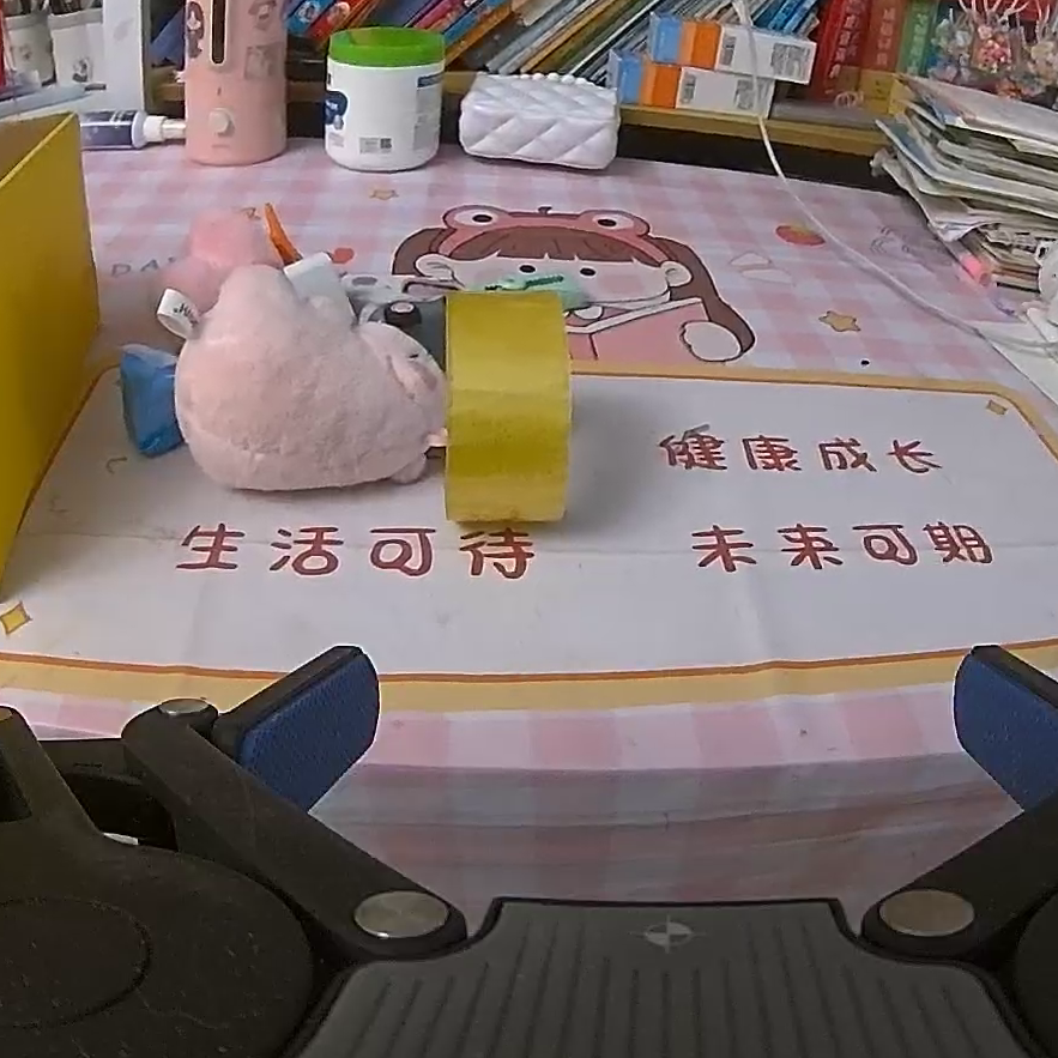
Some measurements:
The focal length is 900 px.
**Question:** If the smaller pink toy located at [222, 246] were pushed toward the right edge of the photo, would it get horizontally farther from the yellow tape roll?
**Answer:** No

**Question:** Sweeping the pink plush toy located at [300, 401] away from the yellow tape roll means moving it which way in the image, left or right?
**Answer:** Left

**Question:** If a sensor reports each object's distance from the lens in meters, which reading would be lower, the pink dispenser or the pink plush toy located at [300, 401]?
**Answer:** The pink plush toy

**Question:** With two side-by-side cameras at this spot, which would have the smaller pixel offset between views: the pink dispenser or the pink plush toy located at [300, 401]?
**Answer:** The pink dispenser

